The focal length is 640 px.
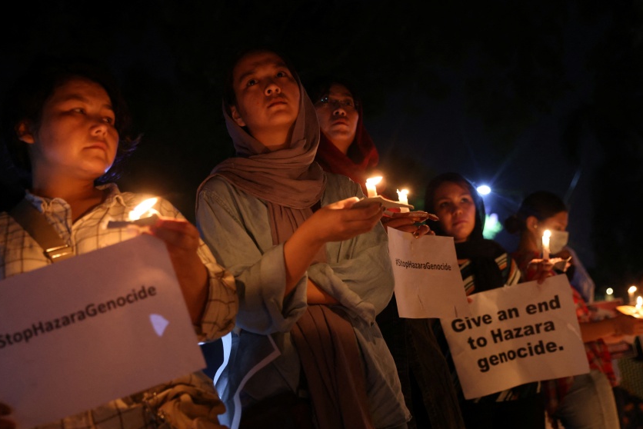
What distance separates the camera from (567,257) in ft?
15.5

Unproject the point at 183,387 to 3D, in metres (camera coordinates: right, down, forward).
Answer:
(-0.43, 0.54, 2.00)

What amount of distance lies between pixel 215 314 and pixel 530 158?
8868 mm

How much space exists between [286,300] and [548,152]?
915 cm

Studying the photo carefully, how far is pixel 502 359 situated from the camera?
3.73 m

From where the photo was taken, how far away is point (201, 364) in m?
1.74

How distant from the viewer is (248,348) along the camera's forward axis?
2.38 meters

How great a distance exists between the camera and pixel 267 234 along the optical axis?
8.30 ft

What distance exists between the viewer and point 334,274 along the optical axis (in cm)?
250

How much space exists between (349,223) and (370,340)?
1.96 feet

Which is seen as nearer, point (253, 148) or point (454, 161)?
point (253, 148)

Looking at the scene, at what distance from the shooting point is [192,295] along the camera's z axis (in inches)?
79.5

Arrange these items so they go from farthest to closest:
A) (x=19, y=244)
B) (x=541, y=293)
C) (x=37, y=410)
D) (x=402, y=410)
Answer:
(x=541, y=293) → (x=402, y=410) → (x=19, y=244) → (x=37, y=410)

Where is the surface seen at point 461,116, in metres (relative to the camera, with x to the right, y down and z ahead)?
(1.77, -1.24, 8.12)

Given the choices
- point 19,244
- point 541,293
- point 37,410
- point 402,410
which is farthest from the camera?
point 541,293

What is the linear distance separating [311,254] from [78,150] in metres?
0.89

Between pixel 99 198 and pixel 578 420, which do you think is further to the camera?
pixel 578 420

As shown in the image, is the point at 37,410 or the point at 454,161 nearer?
the point at 37,410

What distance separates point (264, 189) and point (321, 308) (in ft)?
1.78

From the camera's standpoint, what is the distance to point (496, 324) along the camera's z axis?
12.5 feet

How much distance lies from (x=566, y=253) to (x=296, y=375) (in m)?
3.39

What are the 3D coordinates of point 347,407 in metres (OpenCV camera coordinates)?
(0.09, 0.68, 2.25)

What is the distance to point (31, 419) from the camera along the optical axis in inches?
66.9
